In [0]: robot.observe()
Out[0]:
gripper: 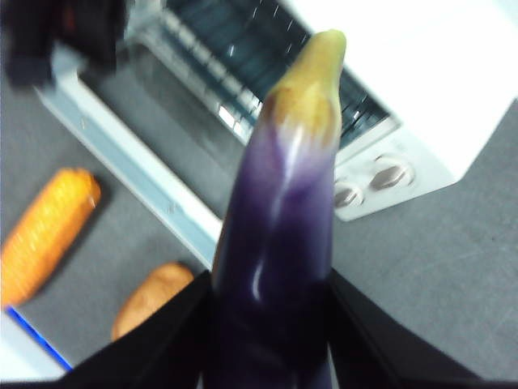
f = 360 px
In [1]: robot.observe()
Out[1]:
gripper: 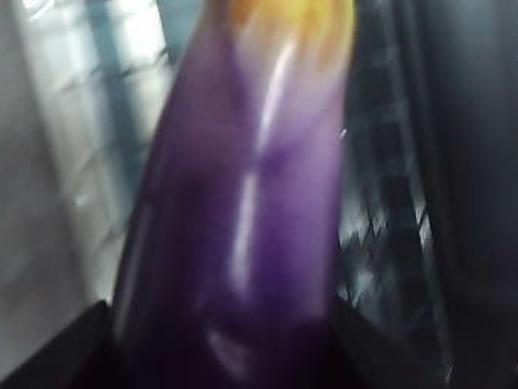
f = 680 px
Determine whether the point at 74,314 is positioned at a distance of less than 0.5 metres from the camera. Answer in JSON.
{"answer": true}
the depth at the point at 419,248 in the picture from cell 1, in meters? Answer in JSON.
{"answer_m": 0.37}
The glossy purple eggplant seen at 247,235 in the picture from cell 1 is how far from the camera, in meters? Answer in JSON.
{"answer_m": 0.09}
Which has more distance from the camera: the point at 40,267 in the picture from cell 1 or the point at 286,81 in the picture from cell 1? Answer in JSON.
{"answer": "point at 40,267 in the picture from cell 1"}
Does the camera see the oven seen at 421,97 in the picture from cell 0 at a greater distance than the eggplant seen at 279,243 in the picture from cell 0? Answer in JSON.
{"answer": true}
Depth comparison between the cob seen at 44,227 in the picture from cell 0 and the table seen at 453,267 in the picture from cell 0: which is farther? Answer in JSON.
{"answer": "table"}
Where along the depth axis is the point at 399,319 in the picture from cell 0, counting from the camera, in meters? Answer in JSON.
{"answer_m": 0.47}
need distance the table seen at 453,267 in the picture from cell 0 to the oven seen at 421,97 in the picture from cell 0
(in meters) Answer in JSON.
{"answer_m": 0.32}
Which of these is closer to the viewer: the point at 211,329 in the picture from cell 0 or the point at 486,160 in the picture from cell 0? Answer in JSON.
{"answer": "point at 211,329 in the picture from cell 0"}
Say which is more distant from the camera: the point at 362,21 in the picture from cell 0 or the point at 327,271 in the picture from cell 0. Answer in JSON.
{"answer": "point at 362,21 in the picture from cell 0"}
